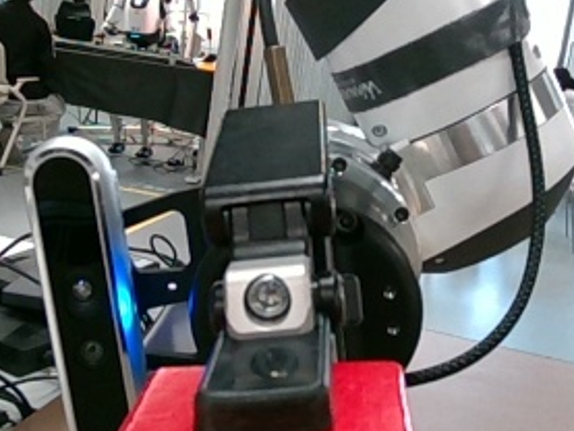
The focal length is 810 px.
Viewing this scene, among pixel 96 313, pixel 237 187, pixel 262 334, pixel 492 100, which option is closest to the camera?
pixel 262 334

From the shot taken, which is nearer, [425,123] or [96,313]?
[96,313]

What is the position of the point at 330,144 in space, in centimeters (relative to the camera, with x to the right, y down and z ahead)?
(2.0, -3.3, 36.8)

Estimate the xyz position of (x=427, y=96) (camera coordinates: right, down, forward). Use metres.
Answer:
(0.067, -0.057, 0.377)

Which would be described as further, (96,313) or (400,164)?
(400,164)

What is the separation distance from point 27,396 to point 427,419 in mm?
490

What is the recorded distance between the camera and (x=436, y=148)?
38.1 centimetres

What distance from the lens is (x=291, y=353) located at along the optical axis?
138mm

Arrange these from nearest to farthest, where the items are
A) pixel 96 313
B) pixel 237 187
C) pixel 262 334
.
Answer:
pixel 262 334, pixel 237 187, pixel 96 313

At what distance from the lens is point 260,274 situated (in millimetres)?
148

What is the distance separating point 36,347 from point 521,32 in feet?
2.643

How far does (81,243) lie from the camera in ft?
0.868

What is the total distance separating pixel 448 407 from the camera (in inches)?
42.23

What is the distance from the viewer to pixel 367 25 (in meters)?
0.372

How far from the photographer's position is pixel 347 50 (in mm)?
380

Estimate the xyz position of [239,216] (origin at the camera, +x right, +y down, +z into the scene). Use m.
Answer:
(-0.010, 0.000, 0.167)

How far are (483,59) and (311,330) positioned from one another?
0.260 m

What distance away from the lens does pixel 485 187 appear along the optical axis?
383 mm

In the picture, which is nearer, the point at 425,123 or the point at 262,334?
the point at 262,334

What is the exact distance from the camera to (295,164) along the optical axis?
17.6cm

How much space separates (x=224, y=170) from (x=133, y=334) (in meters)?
0.112

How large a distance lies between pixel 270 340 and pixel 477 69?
264mm

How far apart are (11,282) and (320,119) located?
1010 mm
